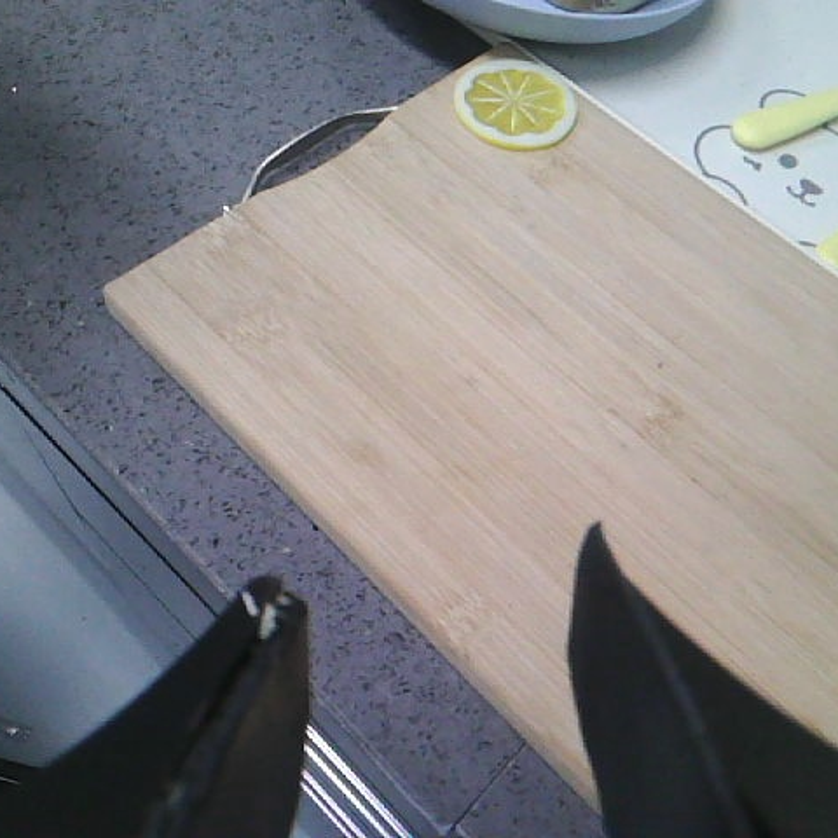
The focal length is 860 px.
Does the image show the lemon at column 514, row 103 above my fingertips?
Yes
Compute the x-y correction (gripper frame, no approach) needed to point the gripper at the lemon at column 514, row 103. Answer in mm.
Right: 40mm / up: 58mm
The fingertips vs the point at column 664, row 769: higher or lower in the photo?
Higher
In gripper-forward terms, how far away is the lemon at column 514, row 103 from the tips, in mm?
333mm
